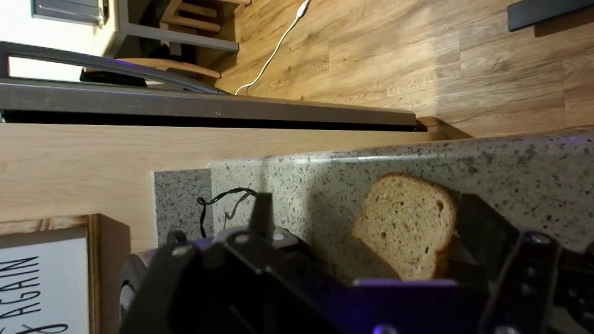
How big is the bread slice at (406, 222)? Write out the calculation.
True size ≈ 8.0 cm
Endpoints: (392, 268), (421, 179)
Size in pixels = √((421 − 392)² + (268 − 179)²) = 94 px
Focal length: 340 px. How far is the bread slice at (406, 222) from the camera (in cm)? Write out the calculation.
Distance = focal length × true size ÷ size in pixels = 340 × 8.0 ÷ 94 = 28.9 cm
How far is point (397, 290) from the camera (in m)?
0.093
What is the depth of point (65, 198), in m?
0.521
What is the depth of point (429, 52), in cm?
120.3
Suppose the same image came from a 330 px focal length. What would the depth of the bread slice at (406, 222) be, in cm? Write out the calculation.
Distance = focal length × true size ÷ size in pixels = 330 × 8.0 ÷ 94 = 28.1 cm
